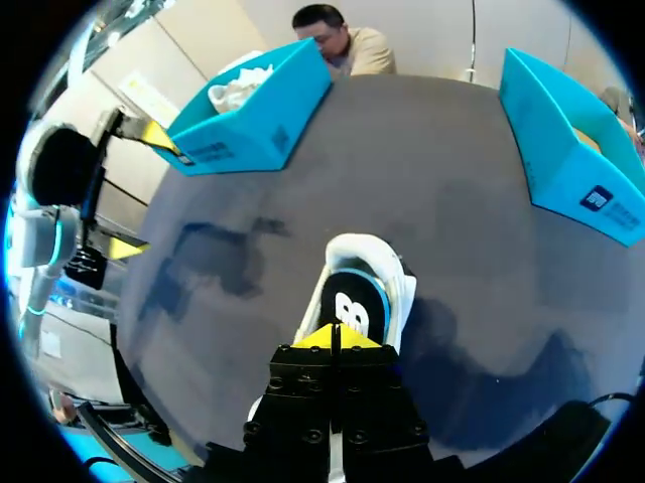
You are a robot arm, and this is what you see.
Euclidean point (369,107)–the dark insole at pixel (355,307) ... 14.8 inches
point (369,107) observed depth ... 13.5 inches
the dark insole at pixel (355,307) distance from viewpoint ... 5.8 inches
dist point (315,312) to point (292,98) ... 14.0 inches
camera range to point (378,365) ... 2.9 inches
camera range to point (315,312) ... 6.3 inches
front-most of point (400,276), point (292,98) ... Point (400,276)
